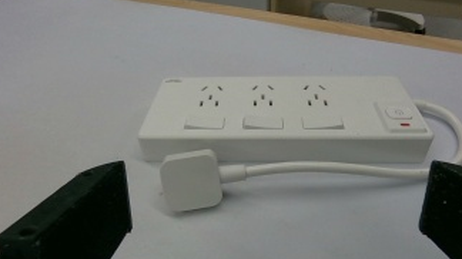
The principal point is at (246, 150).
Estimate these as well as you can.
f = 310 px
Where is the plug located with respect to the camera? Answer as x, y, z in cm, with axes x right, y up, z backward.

(-3.4, -1.9, -19.2)

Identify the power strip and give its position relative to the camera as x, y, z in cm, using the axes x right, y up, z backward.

(1.3, 2.4, -23.3)

